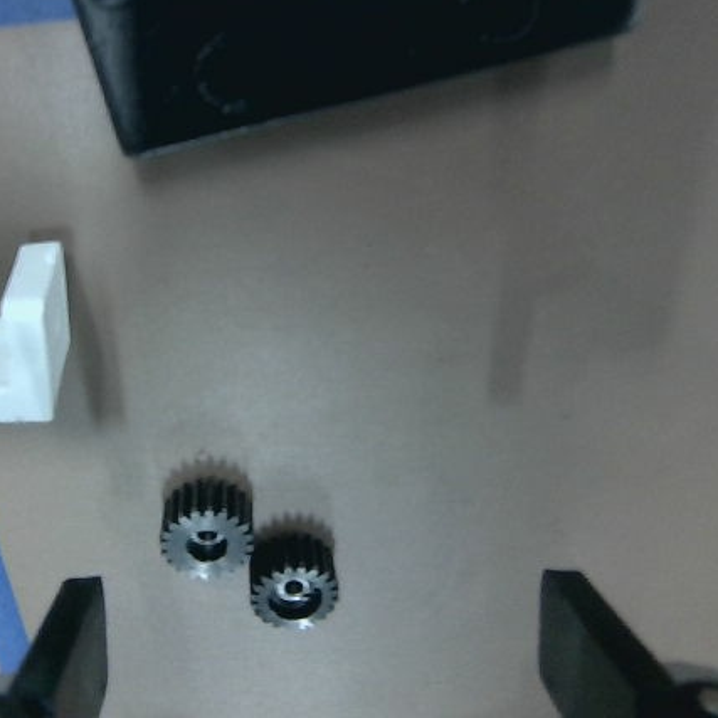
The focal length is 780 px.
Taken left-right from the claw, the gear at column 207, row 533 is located 2.4 centimeters to the left.
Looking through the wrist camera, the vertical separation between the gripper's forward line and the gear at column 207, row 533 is 0.4 centimeters up.
